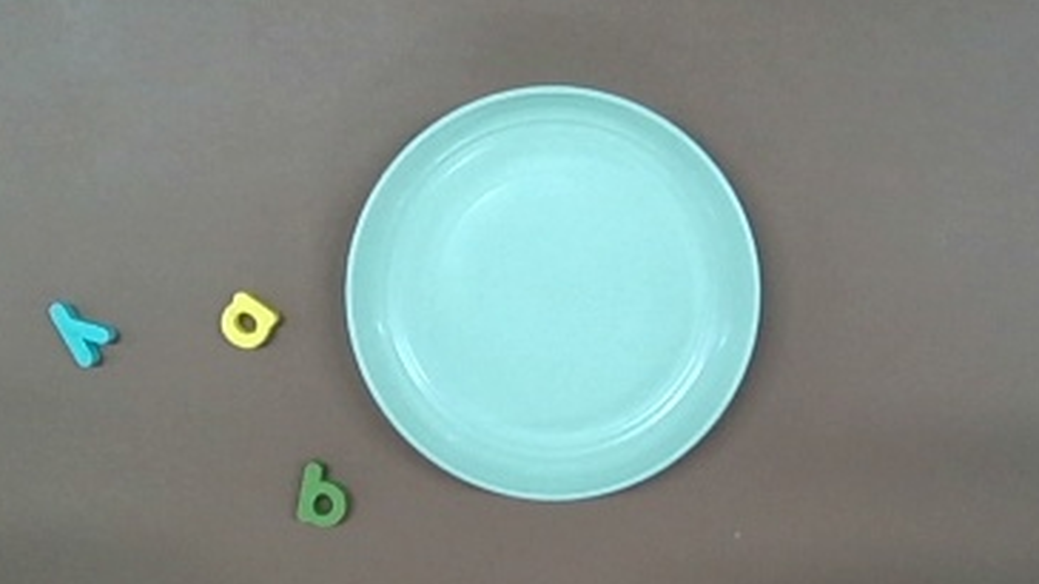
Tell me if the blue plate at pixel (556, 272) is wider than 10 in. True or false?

False

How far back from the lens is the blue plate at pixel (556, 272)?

54.5 cm

